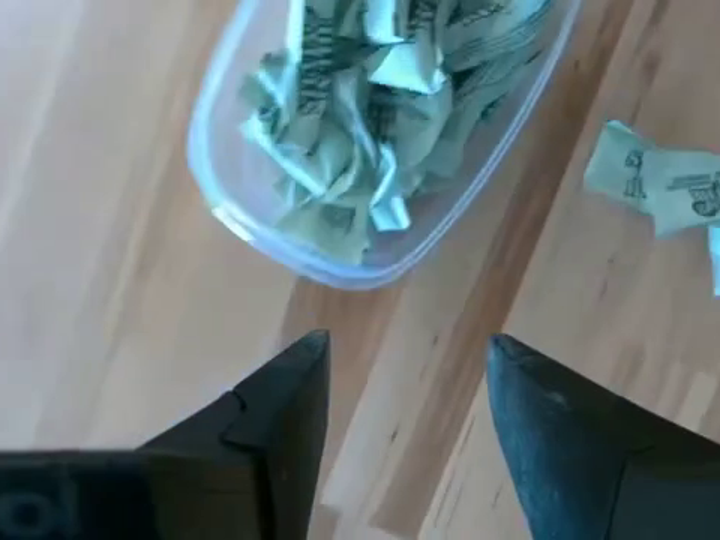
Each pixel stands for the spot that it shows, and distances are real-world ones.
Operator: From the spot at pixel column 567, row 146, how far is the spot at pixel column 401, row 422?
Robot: 13.2 centimeters
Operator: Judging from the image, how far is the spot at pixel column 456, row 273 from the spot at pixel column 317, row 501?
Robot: 11.4 centimeters
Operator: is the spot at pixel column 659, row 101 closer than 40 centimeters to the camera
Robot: yes
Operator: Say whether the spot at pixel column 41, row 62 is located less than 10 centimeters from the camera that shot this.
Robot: no
